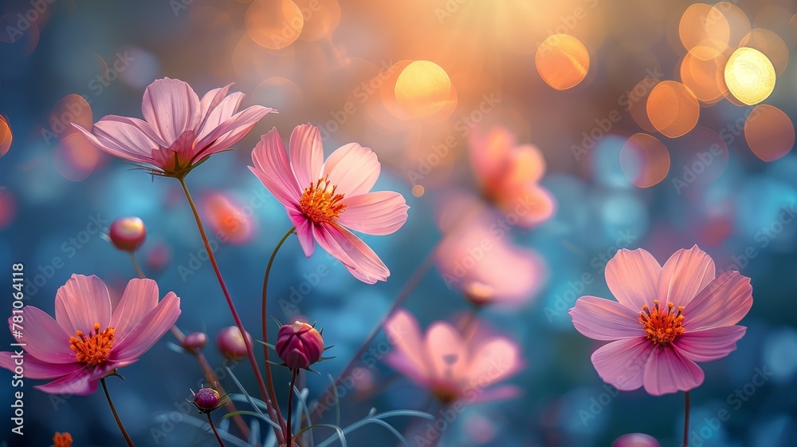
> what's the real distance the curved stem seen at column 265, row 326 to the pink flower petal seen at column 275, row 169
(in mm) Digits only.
57
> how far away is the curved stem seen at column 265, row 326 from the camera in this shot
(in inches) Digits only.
10.6
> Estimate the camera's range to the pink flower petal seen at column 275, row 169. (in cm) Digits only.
27.0
